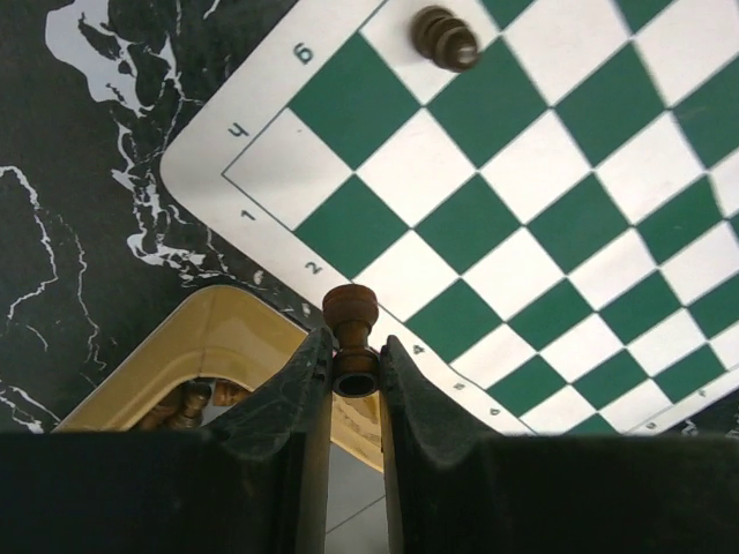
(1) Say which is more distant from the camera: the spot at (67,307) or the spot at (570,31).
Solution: the spot at (67,307)
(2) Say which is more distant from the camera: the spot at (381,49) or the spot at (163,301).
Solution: the spot at (163,301)
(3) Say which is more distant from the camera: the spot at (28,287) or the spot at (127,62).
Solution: the spot at (28,287)
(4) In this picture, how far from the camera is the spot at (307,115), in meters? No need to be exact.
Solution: around 0.19 meters
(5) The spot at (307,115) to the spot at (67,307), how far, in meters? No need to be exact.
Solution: around 0.14 meters
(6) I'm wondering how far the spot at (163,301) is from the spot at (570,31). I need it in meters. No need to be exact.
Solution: around 0.20 meters
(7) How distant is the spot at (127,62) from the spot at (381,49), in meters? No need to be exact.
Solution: around 0.09 meters
